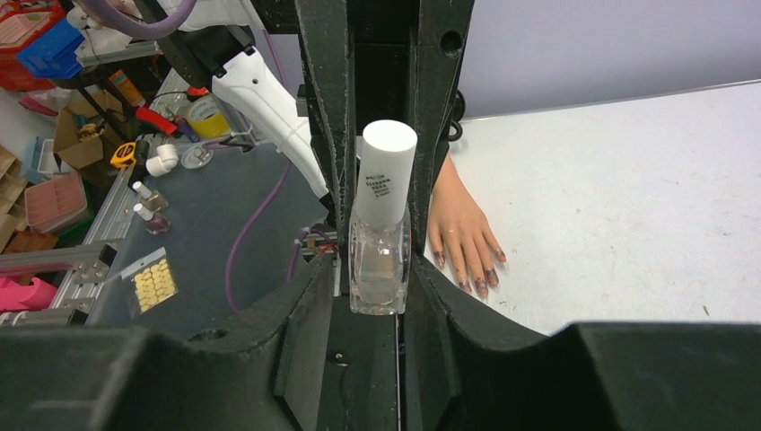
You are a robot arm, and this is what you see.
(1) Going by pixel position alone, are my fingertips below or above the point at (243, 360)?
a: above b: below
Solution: a
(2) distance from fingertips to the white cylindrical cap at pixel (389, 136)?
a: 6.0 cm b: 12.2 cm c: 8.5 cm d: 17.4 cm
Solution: a
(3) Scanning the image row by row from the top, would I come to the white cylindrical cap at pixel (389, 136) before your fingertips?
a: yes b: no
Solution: a
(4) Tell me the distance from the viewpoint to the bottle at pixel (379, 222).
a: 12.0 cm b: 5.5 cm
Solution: a
